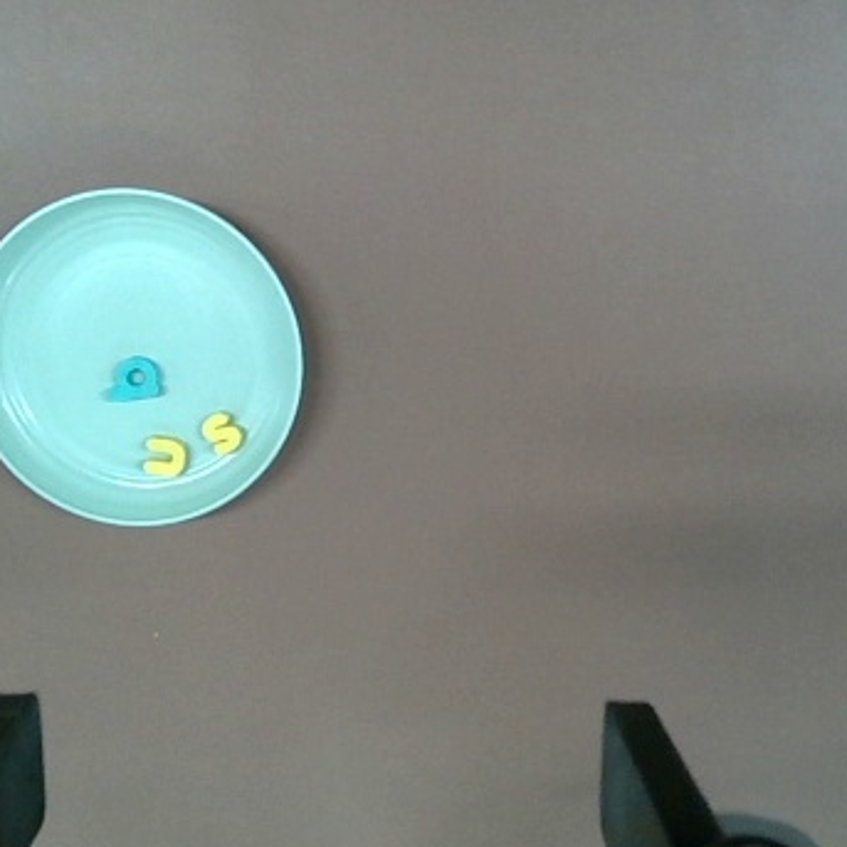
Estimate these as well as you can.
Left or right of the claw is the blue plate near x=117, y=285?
left
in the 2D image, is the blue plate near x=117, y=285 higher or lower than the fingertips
higher
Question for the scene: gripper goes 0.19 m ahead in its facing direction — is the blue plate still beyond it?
yep
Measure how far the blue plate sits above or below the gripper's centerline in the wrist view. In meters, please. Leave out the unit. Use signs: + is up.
0.065
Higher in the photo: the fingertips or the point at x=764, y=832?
the fingertips
